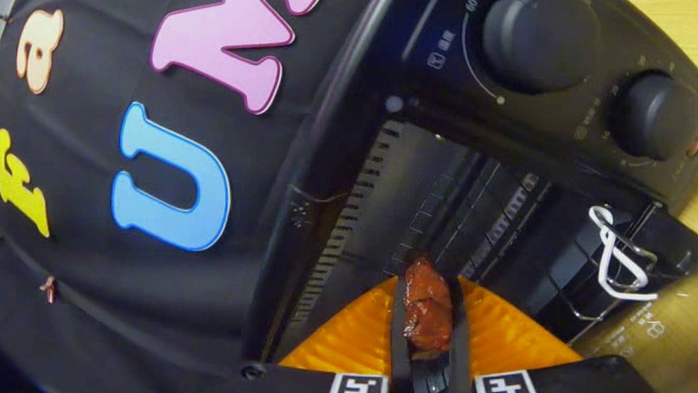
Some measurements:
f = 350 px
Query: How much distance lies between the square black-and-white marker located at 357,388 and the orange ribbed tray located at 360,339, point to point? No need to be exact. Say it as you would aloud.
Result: three centimetres
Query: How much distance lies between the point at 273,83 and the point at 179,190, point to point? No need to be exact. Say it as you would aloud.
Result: thirty-five centimetres
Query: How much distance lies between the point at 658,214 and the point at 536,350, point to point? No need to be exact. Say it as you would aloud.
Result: ten centimetres
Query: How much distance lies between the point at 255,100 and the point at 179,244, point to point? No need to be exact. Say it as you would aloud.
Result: forty-four centimetres
